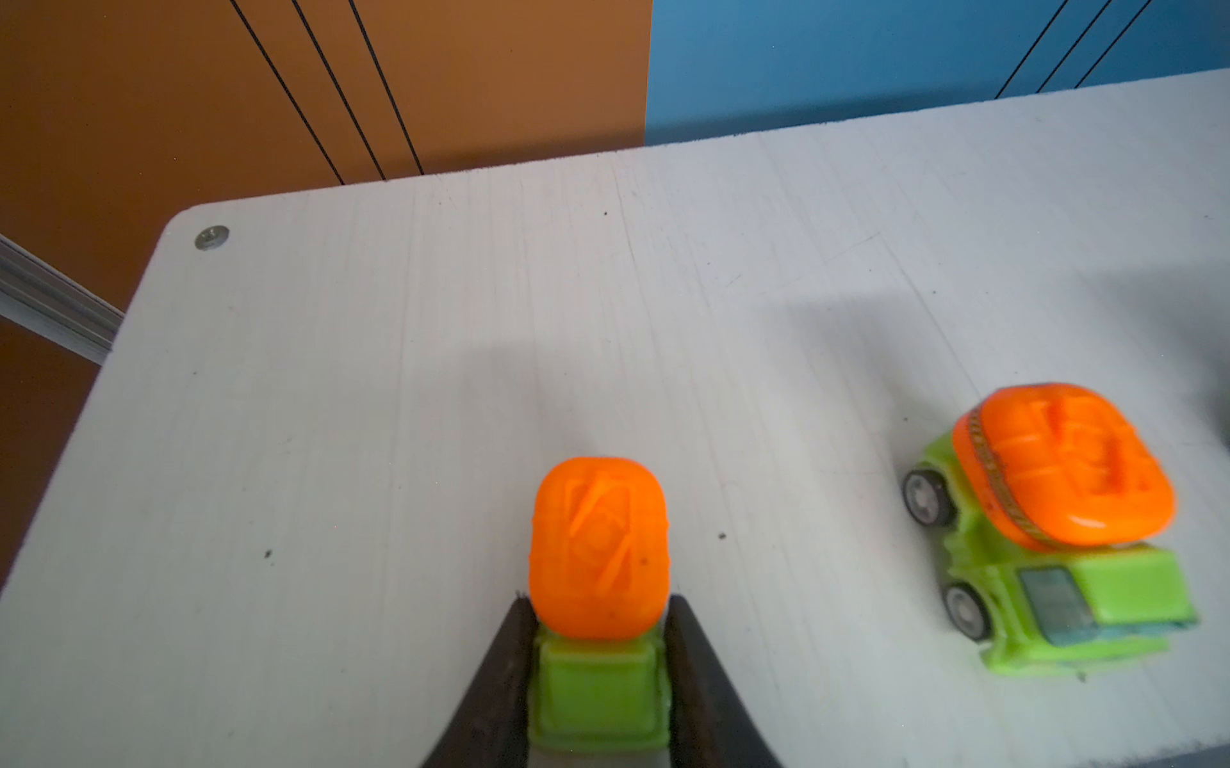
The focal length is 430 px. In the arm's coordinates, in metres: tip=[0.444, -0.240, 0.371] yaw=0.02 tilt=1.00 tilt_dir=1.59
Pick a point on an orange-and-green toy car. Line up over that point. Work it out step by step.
Orange-and-green toy car: at (1044, 486)
Spot straight below the gripper: (595, 624)
Offset right in the picture ≈ 0.082 m
Offset up in the picture ≈ 0.018 m
Picture right, in the arm's axes = (cos(yaw), sin(yaw)) = (cos(0.02), sin(0.02)) = (1.000, 0.020)
Picture up, in the arm's axes = (-sin(yaw), cos(yaw)) = (-0.020, 1.000)
Move = offset right × picture right + offset up × picture up = 0.082 × (1.000, 0.020) + 0.018 × (-0.020, 1.000) = (0.082, 0.020) m
Goal = tip + move = (0.444, -0.240) + (0.082, 0.020) = (0.526, -0.220) m
Length of the move = √(0.082² + 0.020²) = 0.084 m
Lined up to begin with (within 0.02 m)? 0.084 ≥ 0.02, so no
